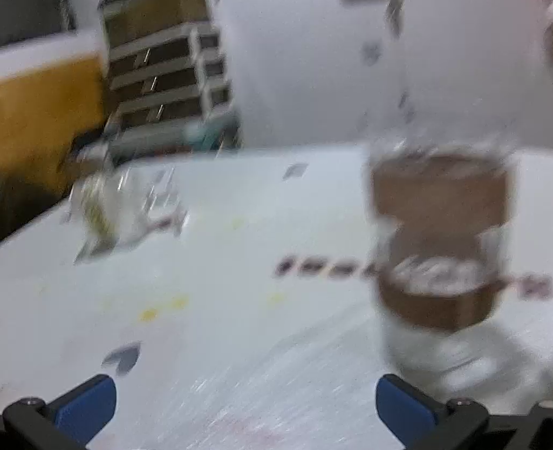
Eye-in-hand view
Q1. Please report the distance between the lens and the point at (152, 254). No need to be exact. Say it as you would aloud.
A1. Three hundred seventy-five millimetres

Q2. Is the point at (418, 28) in front of the point at (300, 325), as seen from the camera? (Y/N)
A2. N

Q3. The point at (420, 40) — depth? No need to be exact. Say it as you would aloud.
A3. Nine hundred fifty-six millimetres

Q4. What's the straight distance from the point at (418, 28) over to the point at (420, 40)? No need to be exact. Say it as you would aloud.
A4. Thirty-four millimetres

Q5. For my depth test, please say which of the point at (381, 336) and the point at (88, 256) is the farther object.
A5. The point at (88, 256)

Q6. What is the Euclidean distance between the point at (88, 256) and the point at (381, 336)? No need to be exact. Say it as you would aloud.
A6. Three hundred twenty-one millimetres

Q7. camera to the point at (493, 387) distance pls
No need to be exact. Say it as you would aloud.
A7. One hundred seventy millimetres

